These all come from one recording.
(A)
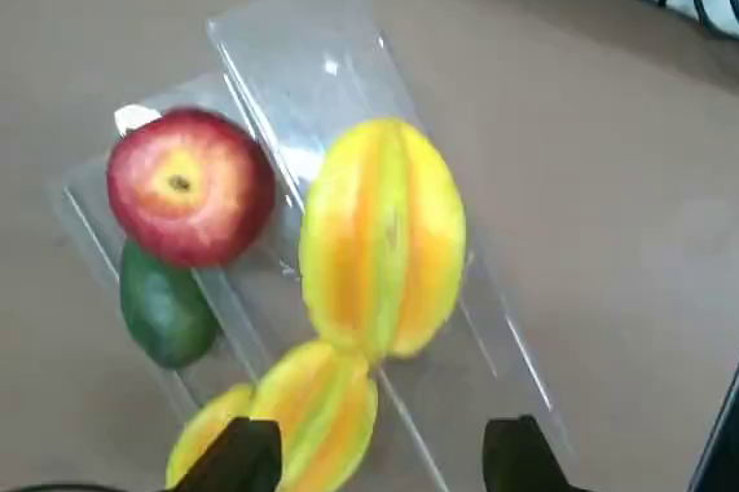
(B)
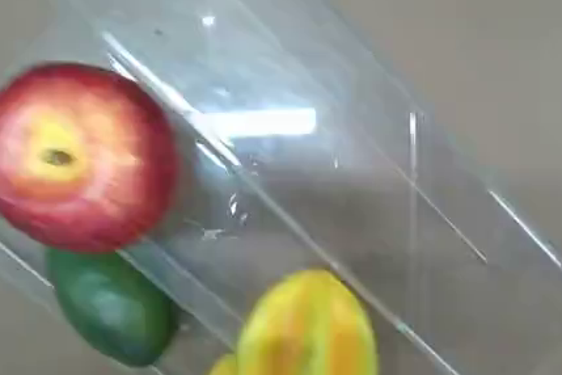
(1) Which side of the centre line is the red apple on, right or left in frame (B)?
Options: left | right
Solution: left
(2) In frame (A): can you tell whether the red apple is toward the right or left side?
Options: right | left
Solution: left
